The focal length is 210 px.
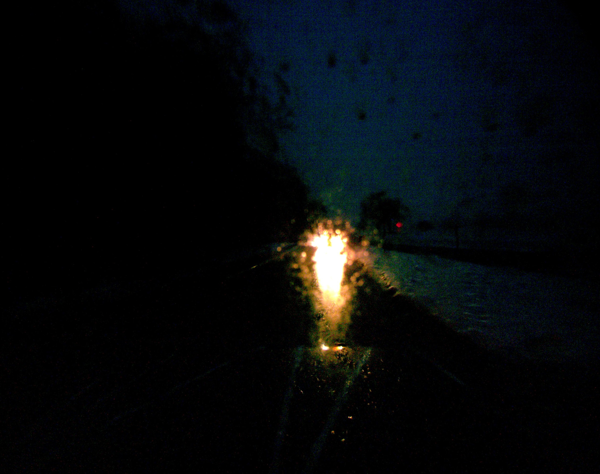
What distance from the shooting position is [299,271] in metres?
9.98

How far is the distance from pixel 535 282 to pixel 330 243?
600 inches

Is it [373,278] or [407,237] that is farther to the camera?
[407,237]

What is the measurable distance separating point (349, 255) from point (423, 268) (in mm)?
7391

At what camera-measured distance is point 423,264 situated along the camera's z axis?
9.00m

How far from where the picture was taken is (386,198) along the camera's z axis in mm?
47890

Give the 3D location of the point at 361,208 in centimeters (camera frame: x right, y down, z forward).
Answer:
(1335, -687, 4660)

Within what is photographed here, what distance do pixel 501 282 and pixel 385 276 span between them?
2933mm

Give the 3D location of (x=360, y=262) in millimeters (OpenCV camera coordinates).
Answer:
(3279, 1272, 11628)

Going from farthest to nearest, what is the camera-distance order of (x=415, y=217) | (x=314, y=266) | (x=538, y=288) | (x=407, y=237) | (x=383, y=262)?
(x=407, y=237) > (x=415, y=217) > (x=314, y=266) > (x=383, y=262) > (x=538, y=288)

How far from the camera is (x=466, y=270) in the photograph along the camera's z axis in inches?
286

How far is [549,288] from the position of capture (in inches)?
189

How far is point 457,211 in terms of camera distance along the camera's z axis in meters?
8.25

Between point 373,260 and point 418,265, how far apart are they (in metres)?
2.49

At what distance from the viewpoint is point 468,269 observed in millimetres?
7734

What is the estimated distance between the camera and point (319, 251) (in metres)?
19.5

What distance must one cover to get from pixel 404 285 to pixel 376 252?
28.4 feet

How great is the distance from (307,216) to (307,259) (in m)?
39.3

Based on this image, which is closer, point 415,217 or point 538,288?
point 538,288

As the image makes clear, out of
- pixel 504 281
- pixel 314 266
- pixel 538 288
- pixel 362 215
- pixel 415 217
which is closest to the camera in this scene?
pixel 538 288

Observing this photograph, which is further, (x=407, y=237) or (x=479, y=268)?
(x=407, y=237)

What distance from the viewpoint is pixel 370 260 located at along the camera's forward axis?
37.0ft

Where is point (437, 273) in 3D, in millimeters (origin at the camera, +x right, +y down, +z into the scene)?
(4616, 1153, 7133)
